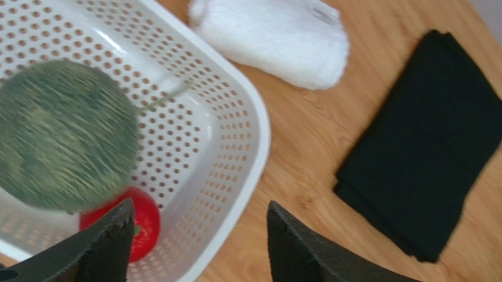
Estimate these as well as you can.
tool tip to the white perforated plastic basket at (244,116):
23.1 centimeters
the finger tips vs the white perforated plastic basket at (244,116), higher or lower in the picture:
lower
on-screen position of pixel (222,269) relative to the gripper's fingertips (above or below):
below
